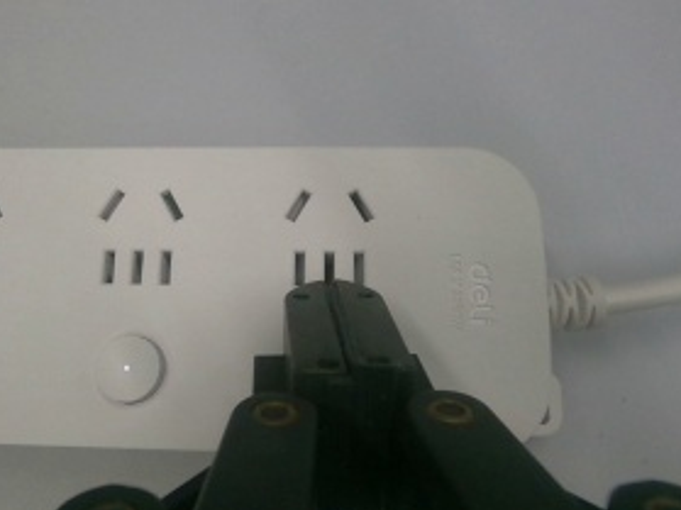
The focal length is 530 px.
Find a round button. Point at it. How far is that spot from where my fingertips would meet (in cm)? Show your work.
Where the fingertips would meet: at (312, 323), depth ≈ 11.2 cm
Round button: at (130, 367), depth ≈ 11.2 cm
Ahead = object depth - fingertip depth = 11.2 - 11.2 = 0.0 cm
Right of the fingertips ≈ -3.8 cm
Down from the fingertips ≈ 0.9 cm
Straight-line distance = sqrt(ahead^2 + right^2 + down^2) = sqrt(0.0^2 + (-3.8)^2 + 0.9^2) = 3.9 cm
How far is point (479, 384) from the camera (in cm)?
10.8
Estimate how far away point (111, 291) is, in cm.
11.6
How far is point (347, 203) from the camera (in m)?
0.12
